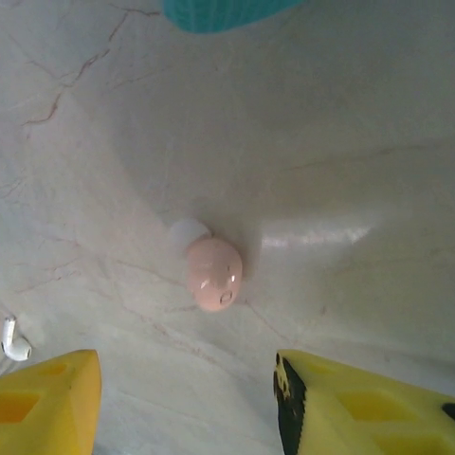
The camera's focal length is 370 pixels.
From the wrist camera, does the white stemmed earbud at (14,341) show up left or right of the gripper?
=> left
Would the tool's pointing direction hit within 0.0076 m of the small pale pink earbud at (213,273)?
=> nope
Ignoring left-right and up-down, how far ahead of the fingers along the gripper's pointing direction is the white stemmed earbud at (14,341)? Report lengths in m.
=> around 0.122 m
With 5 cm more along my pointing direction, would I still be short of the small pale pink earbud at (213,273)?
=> nope
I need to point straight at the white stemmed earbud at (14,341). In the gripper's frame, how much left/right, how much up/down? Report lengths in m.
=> left: 0.114 m, down: 0.106 m
